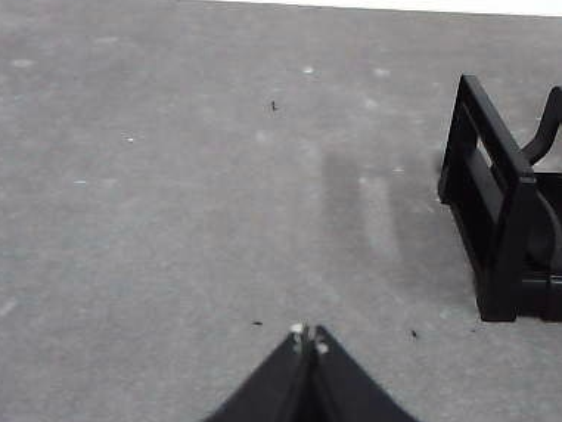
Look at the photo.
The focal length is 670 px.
Q: Estimate the distance between the camera and the point at <370, 264>.
A: approx. 34.6 cm
Q: Is the point at <239, 39> more distant from the camera than 120 cm? Answer yes or no.
A: no
Q: Tell me the distance from the camera to the point at <12, 241>.
A: approx. 35.2 cm
Q: Which is closest to the camera between the point at <34, 74> and the point at <397, 233>?
A: the point at <397, 233>
Q: what depth is the point at <468, 123> at
A: approx. 37.6 cm
Q: How far back from the lens is the point at <186, 198>?
A: approx. 39.3 cm
